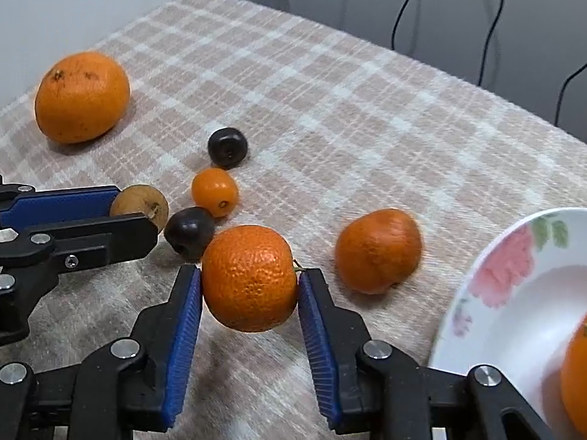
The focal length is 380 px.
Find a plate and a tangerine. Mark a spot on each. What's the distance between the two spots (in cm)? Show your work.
Plate: at (524, 249), depth ≈ 13.1 cm
Tangerine: at (249, 277), depth ≈ 11.3 cm
Gap in the image plane ≈ 12.1 cm
Depth gap = 13.1 - 11.3 = 1.8 cm
Distance = √(gap in the image plane² + depth gap²) = √(12.1² + 1.8²) = 12.2 cm
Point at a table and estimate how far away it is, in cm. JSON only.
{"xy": [365, 90], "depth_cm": 25.0}
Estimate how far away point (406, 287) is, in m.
0.16
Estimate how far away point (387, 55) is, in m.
0.27
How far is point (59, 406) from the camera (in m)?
0.06
